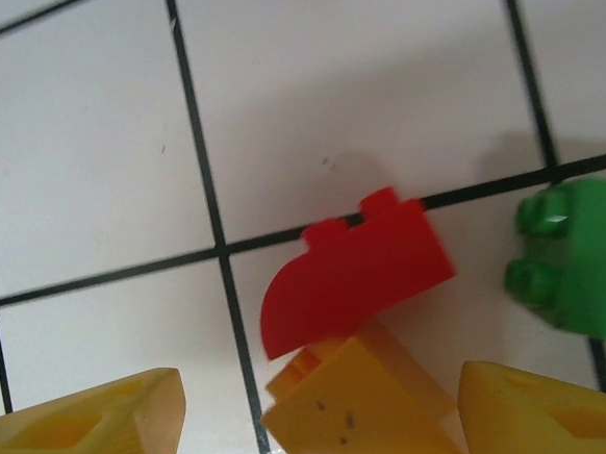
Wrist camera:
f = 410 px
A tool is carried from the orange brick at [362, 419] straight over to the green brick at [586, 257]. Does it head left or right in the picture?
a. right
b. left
a. right
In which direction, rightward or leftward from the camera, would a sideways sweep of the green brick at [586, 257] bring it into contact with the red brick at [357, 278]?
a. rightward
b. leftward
b. leftward
